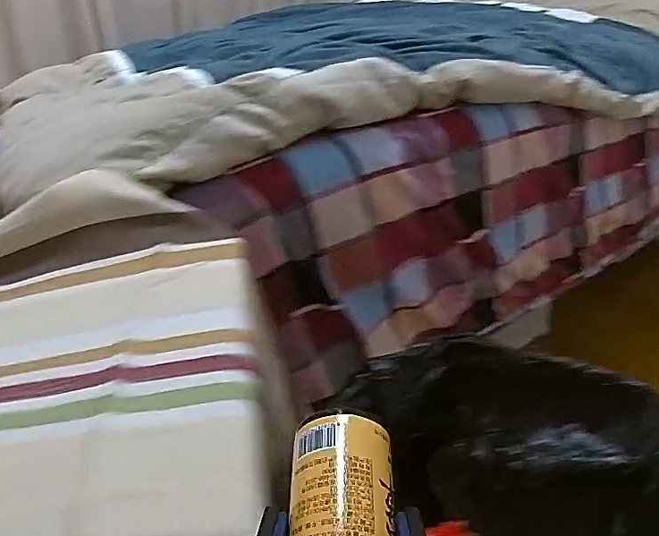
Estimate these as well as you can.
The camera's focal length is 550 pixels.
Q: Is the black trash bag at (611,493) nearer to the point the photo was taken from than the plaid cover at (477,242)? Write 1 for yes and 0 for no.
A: 1
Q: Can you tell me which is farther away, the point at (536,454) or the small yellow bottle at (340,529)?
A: point at (536,454)
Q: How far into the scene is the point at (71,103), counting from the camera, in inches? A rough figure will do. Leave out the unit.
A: 27
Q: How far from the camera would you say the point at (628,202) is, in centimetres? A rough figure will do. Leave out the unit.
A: 98
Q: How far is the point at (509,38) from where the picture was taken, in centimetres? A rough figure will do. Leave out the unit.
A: 76
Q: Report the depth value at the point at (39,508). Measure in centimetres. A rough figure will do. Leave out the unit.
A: 18
